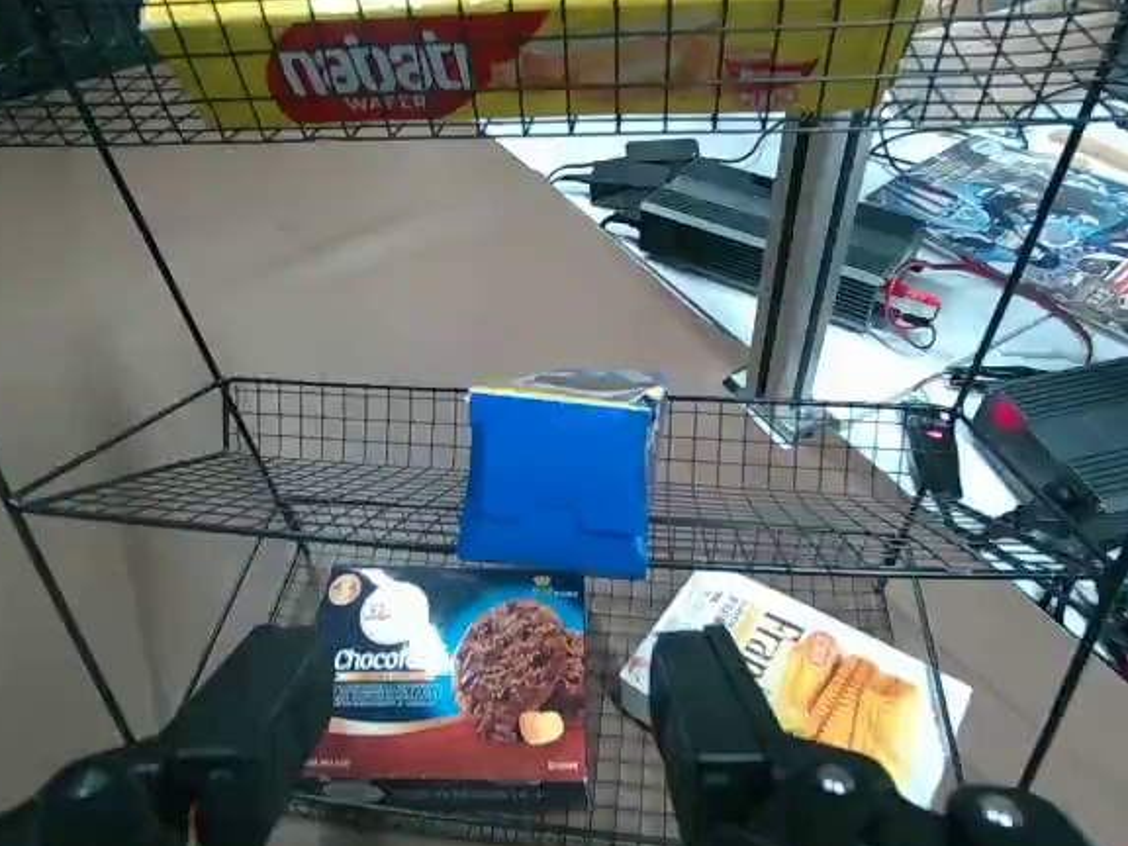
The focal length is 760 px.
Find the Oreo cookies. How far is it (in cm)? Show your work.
Pixel: (557, 476)
Endpoints: (470, 462), (652, 478)
Size in pixels = √((652 − 470)² + (478 − 462)²) = 183 px
Real size ≈ 5.4 cm
Distance from the camera = focal length × real size / size in pixels = 760 × 5.4 / 183 = 22.4 cm
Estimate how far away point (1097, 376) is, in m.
0.546
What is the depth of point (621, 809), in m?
0.408
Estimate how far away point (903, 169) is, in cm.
85.2
